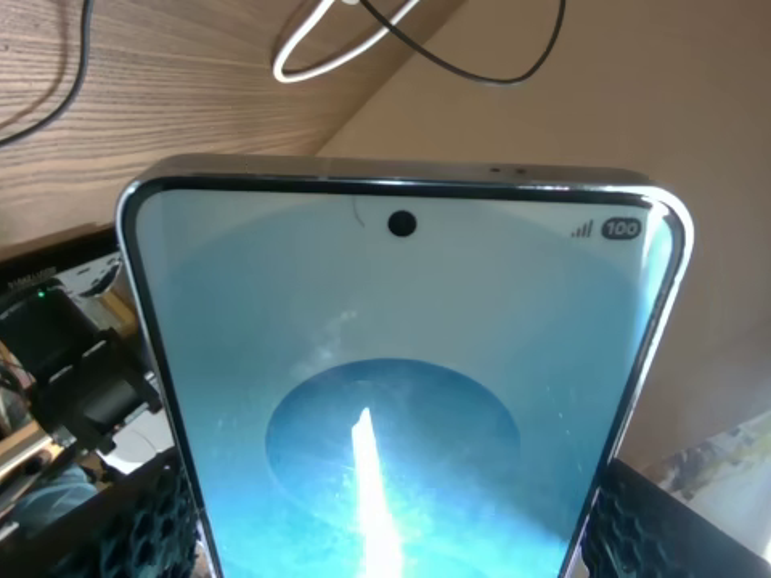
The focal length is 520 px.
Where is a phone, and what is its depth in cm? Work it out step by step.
Position in the image: (403, 310)
Opposite edges: (158, 366), (648, 366)
Size in the image = 648 - 158 = 490 px
Real size: about 6.9 cm
Distance from the camera = focal length * real size / size in the image = 520 * 6.9 / 490 = 7.3 cm
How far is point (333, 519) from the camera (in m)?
0.090
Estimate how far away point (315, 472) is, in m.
0.085
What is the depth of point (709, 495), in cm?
243.6
